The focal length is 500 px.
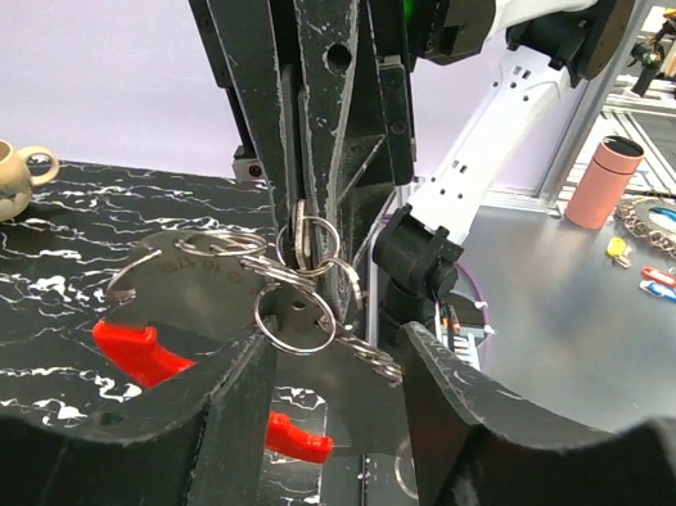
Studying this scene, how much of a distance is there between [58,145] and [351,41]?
840 millimetres

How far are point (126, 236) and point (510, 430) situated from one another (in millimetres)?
688

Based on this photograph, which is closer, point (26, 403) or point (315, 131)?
point (315, 131)

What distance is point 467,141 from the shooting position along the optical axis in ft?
1.629

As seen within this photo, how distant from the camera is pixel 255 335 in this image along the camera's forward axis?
12.8cm

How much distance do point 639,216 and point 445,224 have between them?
50.2 cm

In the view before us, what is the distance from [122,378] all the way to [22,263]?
0.233 m

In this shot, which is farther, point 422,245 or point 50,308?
point 50,308

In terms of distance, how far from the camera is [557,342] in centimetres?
61.2

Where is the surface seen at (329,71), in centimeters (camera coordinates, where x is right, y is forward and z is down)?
(-0.3, 15.6, -5.6)

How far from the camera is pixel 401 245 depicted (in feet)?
1.681

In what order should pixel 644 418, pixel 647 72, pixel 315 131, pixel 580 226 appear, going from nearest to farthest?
pixel 315 131 < pixel 644 418 < pixel 580 226 < pixel 647 72

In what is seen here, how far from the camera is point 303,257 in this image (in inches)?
5.79

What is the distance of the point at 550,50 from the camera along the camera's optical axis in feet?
1.529

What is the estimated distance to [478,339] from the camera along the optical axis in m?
0.603

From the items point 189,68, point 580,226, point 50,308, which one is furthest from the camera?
point 580,226

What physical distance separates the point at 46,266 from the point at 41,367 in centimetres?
15.7

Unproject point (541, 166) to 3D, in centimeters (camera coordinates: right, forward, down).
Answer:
(33.3, 81.7, -14.2)

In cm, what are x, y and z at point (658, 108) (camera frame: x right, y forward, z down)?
(74.5, 115.4, -33.6)

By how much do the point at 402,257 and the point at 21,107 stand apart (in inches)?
26.81

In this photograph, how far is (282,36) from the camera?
6.47 inches

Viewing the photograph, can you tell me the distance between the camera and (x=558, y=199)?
84.6 cm
